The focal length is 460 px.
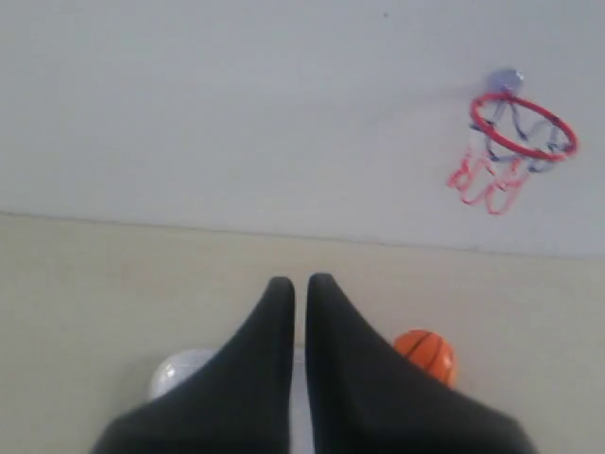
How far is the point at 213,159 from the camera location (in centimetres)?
50.8

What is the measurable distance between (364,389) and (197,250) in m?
0.50

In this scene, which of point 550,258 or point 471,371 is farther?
point 550,258

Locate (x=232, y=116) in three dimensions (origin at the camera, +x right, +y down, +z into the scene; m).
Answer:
(-0.071, -0.092, 0.481)

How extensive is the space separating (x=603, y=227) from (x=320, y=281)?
630mm

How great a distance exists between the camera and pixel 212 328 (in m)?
0.46

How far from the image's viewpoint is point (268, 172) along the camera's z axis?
0.52 m

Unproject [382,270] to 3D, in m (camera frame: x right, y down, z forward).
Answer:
(0.101, 0.079, 0.574)

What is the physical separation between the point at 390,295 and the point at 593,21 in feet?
1.12

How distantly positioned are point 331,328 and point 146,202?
483mm

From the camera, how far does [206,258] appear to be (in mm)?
535

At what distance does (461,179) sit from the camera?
1.793 feet

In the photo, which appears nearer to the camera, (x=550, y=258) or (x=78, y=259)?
(x=78, y=259)

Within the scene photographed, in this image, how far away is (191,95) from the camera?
1.525 feet

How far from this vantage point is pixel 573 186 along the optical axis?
567 millimetres

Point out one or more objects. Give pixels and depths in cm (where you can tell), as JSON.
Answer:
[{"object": "ball", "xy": [427, 352], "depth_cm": 40.6}, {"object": "hoop", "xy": [522, 126]}]

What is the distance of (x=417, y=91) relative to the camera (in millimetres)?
480

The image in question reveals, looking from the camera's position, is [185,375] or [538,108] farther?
[538,108]
